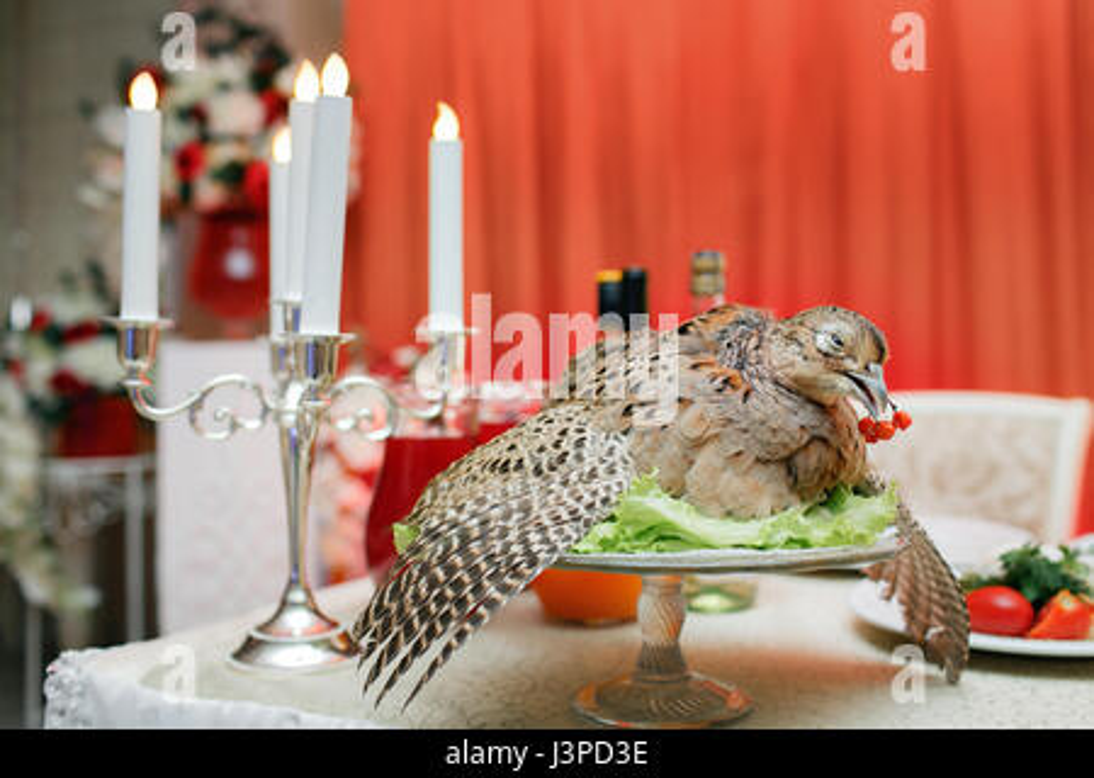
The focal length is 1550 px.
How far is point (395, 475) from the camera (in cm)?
115.3
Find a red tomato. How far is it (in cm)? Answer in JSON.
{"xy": [997, 611], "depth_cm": 108.0}
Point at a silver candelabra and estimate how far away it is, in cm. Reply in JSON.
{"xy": [297, 448], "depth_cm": 112.1}
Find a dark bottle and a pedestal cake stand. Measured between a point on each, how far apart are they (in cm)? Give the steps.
Dark bottle: pixel (611, 302), depth ~ 115.8 cm
Pedestal cake stand: pixel (664, 626), depth ~ 99.1 cm
Gap across the image ~ 21.7 cm
Depth gap = 115.8 - 99.1 = 16.7 cm
Total distance = sqrt(gap across the image**2 + depth gap**2) = sqrt(21.7**2 + 16.7**2) = 27.4 cm
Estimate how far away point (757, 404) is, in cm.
90.2
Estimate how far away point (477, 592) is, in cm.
83.9
